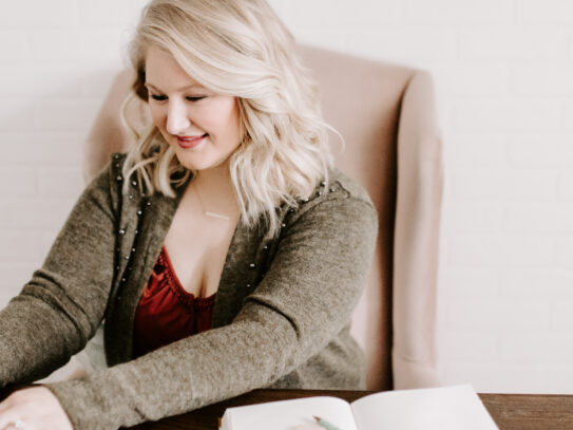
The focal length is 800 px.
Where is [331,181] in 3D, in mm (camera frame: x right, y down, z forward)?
(72, -54, 1311)

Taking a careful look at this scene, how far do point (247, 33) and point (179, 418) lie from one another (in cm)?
57

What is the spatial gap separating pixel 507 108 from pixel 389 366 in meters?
0.64

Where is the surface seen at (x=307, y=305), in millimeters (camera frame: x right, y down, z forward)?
(28, 124, 1100)

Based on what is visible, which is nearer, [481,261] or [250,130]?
[250,130]

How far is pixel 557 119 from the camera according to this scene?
181 centimetres

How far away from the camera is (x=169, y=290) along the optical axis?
1.29 m

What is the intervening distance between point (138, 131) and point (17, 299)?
441 mm

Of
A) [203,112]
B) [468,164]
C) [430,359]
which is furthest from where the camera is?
[468,164]

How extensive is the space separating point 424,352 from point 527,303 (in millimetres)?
604

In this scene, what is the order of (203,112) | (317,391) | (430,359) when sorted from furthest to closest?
1. (430,359)
2. (203,112)
3. (317,391)

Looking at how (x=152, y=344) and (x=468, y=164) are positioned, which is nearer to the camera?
(x=152, y=344)

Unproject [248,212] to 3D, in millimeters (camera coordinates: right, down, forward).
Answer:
(-60, -3, 1263)

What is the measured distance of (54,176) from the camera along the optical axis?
1.88 m

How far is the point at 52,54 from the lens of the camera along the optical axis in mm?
1779

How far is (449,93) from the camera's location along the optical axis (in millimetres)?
1786

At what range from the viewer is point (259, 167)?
4.16 ft

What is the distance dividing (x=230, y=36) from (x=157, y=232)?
34cm

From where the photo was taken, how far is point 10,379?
1058mm

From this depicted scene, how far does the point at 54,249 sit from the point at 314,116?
48 centimetres

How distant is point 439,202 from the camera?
4.70 feet

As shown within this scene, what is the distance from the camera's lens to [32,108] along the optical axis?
182cm

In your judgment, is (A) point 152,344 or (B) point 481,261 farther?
(B) point 481,261
